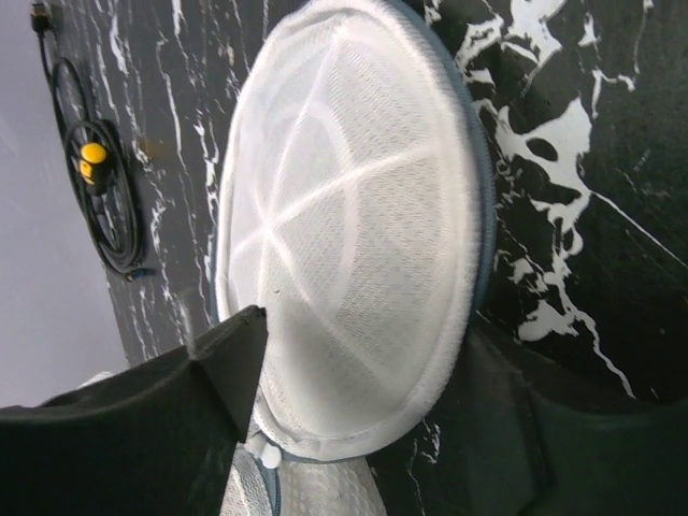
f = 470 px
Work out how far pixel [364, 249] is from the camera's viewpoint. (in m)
0.144
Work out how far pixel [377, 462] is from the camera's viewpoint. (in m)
0.218
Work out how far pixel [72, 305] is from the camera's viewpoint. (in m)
0.612
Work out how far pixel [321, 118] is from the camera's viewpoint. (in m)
0.158
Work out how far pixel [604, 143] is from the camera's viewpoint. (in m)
0.108
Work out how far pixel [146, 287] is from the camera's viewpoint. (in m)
0.470
